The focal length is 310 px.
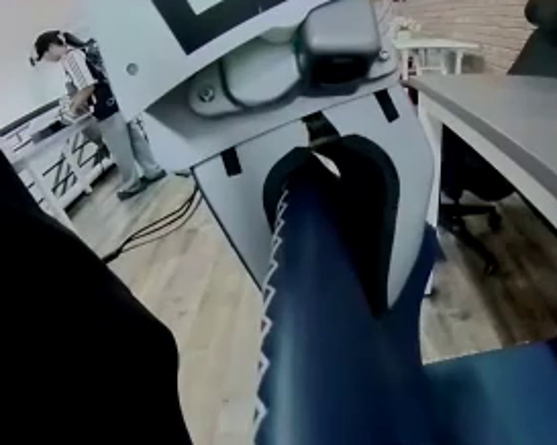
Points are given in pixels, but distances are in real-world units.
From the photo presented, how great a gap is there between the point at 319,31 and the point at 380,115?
0.048 meters

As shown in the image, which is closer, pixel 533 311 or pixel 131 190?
pixel 533 311

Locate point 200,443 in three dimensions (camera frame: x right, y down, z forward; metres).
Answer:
(-0.271, 0.644, 0.793)

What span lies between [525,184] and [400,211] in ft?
0.885

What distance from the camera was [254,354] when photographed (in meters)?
1.021

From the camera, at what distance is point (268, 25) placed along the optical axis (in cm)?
9.4

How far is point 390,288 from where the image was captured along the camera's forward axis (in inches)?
5.77

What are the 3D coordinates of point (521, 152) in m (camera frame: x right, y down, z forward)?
(0.259, -0.093, 0.277)

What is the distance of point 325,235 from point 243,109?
60 millimetres

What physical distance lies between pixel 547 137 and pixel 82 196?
3.788 meters

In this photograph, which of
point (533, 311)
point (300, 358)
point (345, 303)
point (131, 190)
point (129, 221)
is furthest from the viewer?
point (131, 190)

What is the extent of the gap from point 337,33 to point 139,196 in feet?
9.202

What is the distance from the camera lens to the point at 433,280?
106.1 centimetres

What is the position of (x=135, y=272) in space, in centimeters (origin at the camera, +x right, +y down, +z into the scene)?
(-79.1, 24.6, 168.4)

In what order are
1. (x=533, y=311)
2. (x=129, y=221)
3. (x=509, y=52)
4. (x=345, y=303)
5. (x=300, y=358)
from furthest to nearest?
(x=129, y=221) → (x=509, y=52) → (x=533, y=311) → (x=345, y=303) → (x=300, y=358)

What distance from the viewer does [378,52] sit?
10.0 centimetres

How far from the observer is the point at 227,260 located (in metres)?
1.536

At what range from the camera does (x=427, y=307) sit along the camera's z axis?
3.177ft

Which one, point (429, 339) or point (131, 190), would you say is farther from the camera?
point (131, 190)

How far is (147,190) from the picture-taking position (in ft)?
8.862

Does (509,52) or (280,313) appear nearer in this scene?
(280,313)

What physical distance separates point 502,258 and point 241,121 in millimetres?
1320

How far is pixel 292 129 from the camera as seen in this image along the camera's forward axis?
0.130m
